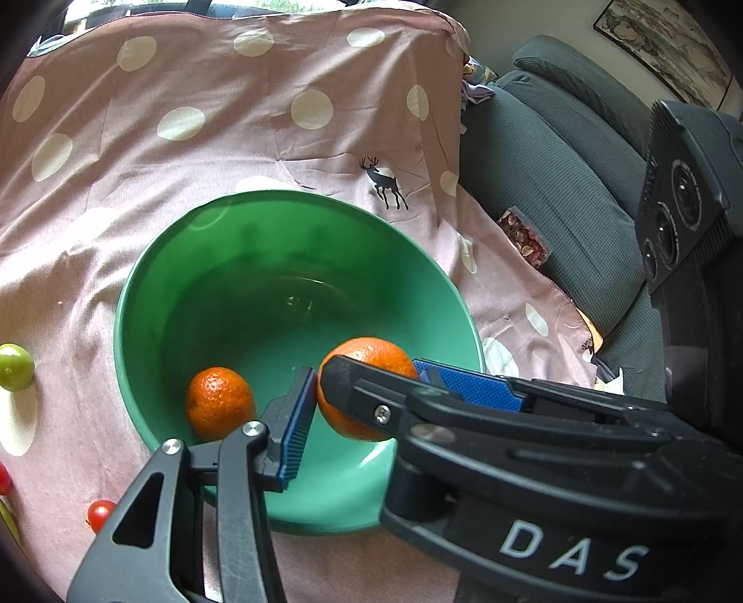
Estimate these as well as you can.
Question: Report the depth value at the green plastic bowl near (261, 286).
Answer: 20.9 cm

